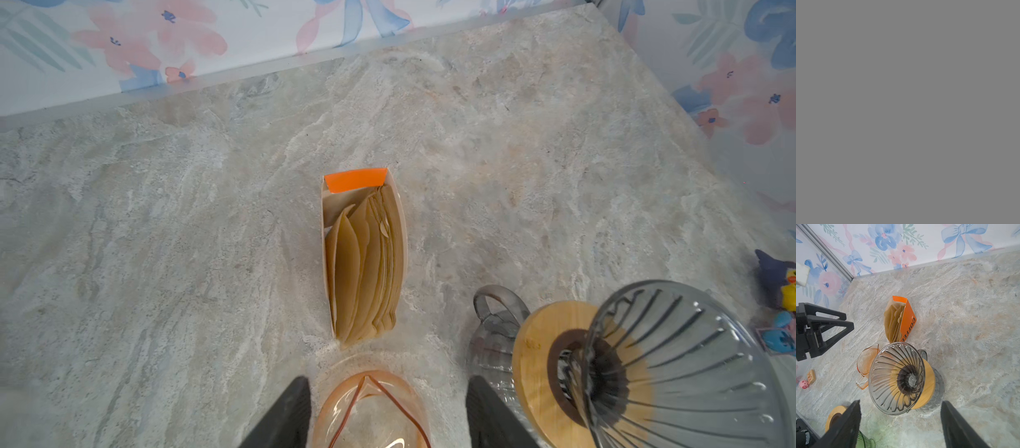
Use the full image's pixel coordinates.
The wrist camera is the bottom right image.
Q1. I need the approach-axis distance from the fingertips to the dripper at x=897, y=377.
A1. about 14.6 cm

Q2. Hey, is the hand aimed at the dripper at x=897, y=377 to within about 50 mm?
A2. no

